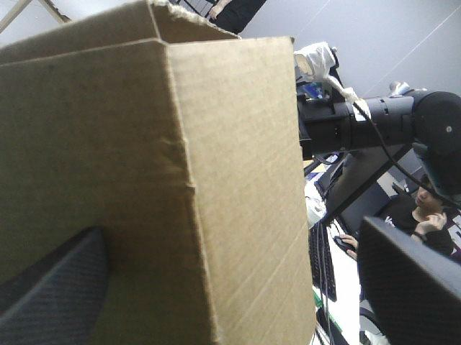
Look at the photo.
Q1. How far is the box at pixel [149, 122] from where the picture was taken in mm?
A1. around 103 mm

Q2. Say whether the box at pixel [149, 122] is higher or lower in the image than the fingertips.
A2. higher

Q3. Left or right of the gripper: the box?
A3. left

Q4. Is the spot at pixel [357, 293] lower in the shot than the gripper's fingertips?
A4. yes

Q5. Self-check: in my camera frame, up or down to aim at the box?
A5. up

